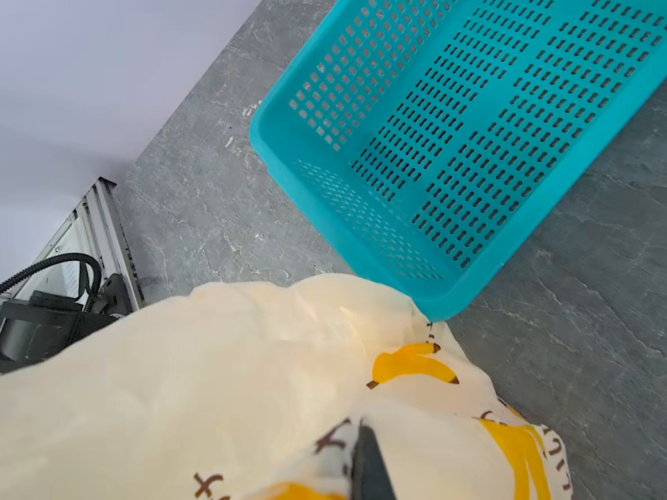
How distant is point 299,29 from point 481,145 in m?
0.337

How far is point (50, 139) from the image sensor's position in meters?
0.628

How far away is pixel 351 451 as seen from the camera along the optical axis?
0.275 ft

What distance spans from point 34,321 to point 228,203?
238 millimetres

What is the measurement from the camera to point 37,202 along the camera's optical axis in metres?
0.692

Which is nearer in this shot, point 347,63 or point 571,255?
point 571,255

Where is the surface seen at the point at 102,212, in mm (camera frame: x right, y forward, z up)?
(-399, 677, 62)

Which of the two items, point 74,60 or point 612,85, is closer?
point 612,85

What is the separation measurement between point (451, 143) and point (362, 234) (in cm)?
14.6

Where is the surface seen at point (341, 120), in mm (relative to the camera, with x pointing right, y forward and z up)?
(10, 403, 131)

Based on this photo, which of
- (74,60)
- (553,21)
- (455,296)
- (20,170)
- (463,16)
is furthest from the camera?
(20,170)

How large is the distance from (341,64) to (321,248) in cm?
17.8

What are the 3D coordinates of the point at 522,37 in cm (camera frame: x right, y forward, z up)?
(18.2, 35.3, 19.2)

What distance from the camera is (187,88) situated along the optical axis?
669 mm

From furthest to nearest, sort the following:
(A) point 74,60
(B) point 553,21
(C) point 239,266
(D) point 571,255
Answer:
(A) point 74,60, (C) point 239,266, (B) point 553,21, (D) point 571,255

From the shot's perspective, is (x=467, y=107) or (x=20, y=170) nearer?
(x=467, y=107)

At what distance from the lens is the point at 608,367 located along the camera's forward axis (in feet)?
0.867

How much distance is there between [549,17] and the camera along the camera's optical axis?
0.345 m

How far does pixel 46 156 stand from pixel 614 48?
31.00 inches

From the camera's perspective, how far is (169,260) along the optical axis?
0.549 meters

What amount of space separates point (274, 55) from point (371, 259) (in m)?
0.413

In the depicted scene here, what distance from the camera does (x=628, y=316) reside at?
0.869ft

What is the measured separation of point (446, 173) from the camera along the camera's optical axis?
1.178 ft
